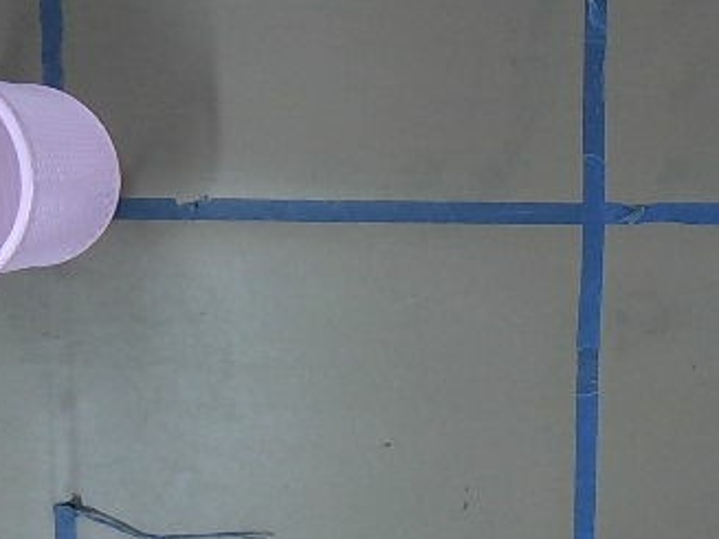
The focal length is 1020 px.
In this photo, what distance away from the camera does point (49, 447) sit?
0.503m

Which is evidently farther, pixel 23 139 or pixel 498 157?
pixel 498 157

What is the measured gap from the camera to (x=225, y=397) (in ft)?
1.608

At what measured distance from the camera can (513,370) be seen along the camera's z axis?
1.547 ft

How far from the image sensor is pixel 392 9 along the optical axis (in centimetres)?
46.3

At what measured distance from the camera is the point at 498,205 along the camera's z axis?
46.5 cm

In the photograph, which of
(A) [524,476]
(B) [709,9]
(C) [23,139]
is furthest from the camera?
(A) [524,476]

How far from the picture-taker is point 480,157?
46.4cm

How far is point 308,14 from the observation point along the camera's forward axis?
46.7 centimetres

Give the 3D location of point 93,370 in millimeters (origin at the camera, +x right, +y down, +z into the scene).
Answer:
(-123, 48, 496)

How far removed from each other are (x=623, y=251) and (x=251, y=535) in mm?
221

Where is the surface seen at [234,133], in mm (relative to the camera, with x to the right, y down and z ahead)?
(-56, -62, 477)

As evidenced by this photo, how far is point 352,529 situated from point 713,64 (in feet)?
0.895

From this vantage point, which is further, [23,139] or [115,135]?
[115,135]

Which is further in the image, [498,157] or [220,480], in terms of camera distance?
[220,480]

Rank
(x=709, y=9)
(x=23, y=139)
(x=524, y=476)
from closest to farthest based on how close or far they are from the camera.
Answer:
(x=23, y=139) < (x=709, y=9) < (x=524, y=476)

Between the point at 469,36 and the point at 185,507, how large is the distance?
257 millimetres

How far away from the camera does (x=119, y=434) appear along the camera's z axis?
1.635ft

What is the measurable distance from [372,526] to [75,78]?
24.8cm

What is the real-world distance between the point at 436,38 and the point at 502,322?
132mm

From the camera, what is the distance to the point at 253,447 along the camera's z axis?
491 millimetres

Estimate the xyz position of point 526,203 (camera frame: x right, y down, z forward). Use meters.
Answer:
(0.076, -0.030, 0.463)

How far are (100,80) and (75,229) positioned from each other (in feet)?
0.248
